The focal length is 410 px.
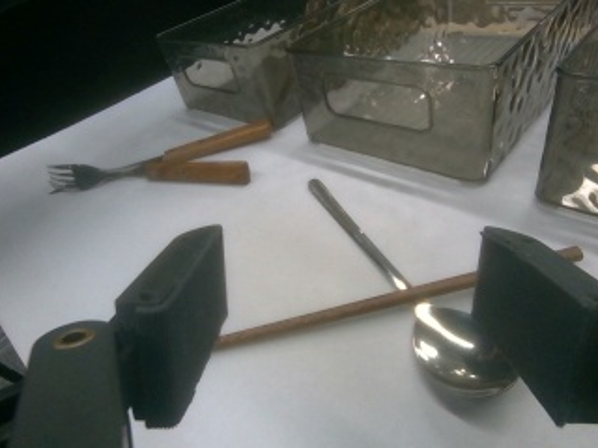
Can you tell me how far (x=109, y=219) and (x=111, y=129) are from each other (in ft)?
0.586

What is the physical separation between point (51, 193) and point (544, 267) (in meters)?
0.392

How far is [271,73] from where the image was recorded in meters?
0.339

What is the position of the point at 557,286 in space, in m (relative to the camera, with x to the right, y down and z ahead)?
(0.048, 0.012, 0.073)

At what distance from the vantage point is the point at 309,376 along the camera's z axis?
179mm

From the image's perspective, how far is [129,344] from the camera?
0.069 m

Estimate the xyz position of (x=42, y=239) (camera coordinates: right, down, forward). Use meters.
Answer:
(-0.192, 0.012, 0.310)

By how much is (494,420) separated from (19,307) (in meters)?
0.271

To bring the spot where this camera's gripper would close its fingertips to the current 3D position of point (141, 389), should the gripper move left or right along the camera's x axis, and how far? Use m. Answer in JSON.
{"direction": "left", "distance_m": 0.040}

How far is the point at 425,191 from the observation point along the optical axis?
0.260 metres

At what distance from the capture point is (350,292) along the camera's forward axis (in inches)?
8.30

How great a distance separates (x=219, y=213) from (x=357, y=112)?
119mm

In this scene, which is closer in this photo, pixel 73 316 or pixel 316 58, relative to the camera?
pixel 73 316

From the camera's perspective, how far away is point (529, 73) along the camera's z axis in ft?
0.800

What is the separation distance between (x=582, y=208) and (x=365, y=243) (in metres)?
0.116

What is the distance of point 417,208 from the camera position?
249 millimetres

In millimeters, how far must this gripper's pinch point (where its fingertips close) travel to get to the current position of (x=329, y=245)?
128

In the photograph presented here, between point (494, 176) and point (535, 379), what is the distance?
202mm

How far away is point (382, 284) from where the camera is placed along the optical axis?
21.0 cm

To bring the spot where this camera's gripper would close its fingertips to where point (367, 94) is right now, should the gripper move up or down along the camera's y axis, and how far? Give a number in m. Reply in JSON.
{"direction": "up", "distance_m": 0.091}

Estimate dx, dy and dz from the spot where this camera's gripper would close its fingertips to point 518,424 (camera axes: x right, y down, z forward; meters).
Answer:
(0.068, 0.068, 0.034)

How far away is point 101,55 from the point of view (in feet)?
2.441

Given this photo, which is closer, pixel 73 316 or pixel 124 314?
pixel 124 314

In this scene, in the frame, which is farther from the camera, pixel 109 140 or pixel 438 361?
pixel 109 140

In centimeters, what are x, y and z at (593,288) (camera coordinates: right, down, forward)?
(5.3, 1.2, 7.1)

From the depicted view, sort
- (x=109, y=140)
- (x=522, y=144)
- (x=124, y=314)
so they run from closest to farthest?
(x=124, y=314) → (x=522, y=144) → (x=109, y=140)

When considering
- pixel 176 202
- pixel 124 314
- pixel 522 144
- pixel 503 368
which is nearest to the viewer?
pixel 124 314
